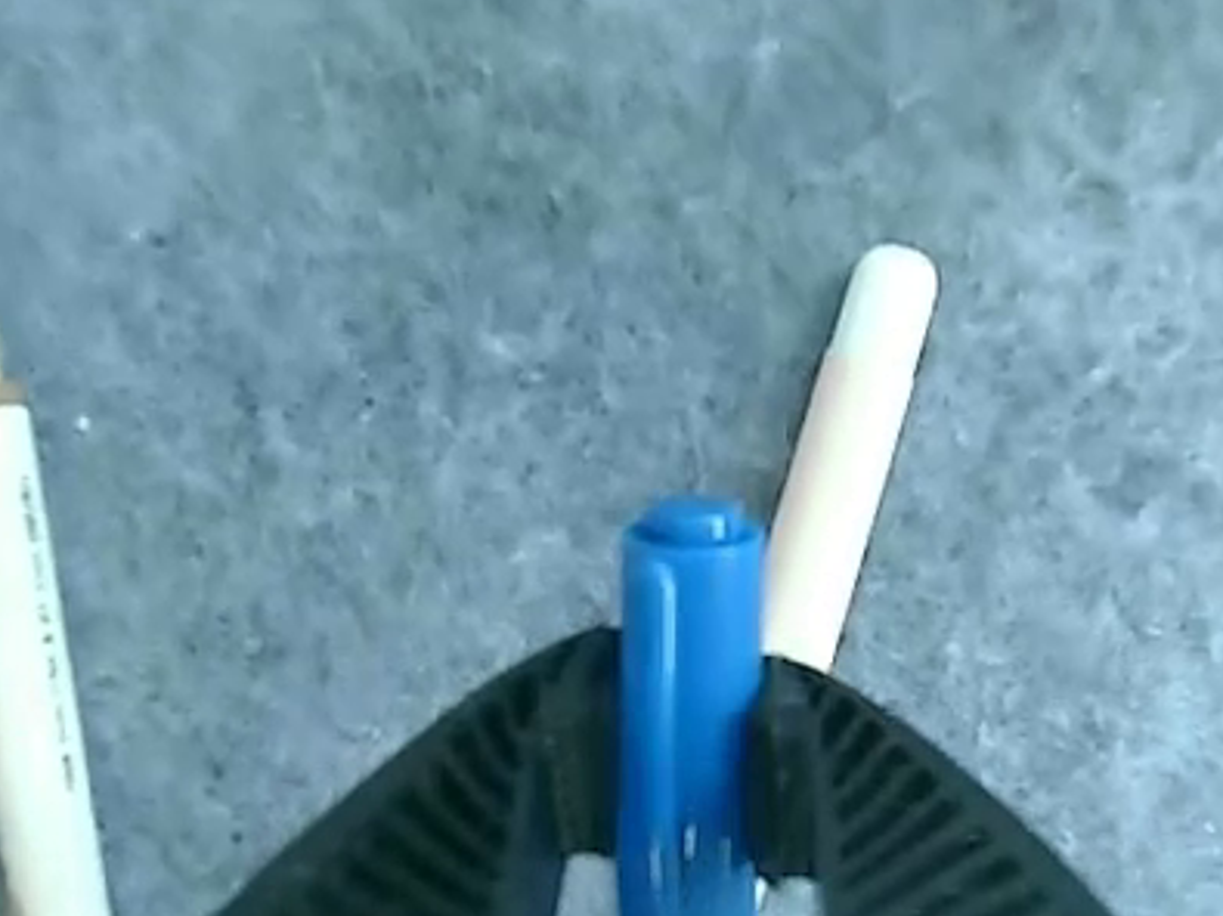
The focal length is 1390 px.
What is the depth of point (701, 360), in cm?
18.3
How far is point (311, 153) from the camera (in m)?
0.180
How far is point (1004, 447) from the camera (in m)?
0.186
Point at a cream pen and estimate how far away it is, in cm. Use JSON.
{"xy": [843, 450], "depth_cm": 17.7}
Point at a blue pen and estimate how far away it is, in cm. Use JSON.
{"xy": [685, 697], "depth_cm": 12.1}
